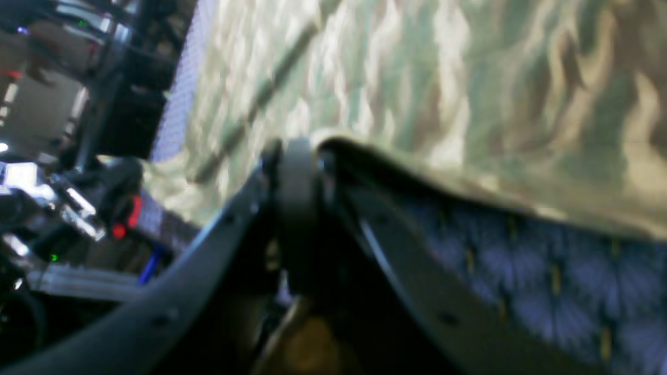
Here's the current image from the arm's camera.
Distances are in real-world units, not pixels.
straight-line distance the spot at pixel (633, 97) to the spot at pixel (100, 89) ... 102.9cm
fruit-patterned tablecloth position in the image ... Not in frame
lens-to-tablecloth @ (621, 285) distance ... 15.6cm
